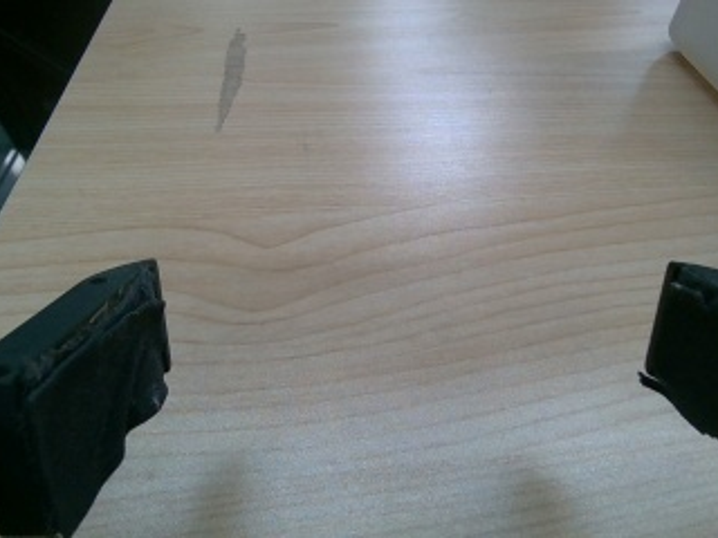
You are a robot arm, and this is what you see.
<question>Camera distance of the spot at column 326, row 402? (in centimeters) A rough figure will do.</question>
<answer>12 cm</answer>
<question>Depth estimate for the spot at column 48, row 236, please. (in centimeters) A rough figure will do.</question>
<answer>16 cm</answer>
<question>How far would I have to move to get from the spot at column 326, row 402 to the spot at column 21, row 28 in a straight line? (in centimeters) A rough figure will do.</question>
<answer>135 cm</answer>
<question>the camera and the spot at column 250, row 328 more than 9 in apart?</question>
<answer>no</answer>
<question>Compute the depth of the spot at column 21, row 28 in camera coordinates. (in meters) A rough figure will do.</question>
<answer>1.08 m</answer>
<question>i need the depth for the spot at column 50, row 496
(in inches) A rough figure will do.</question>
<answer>2 in</answer>
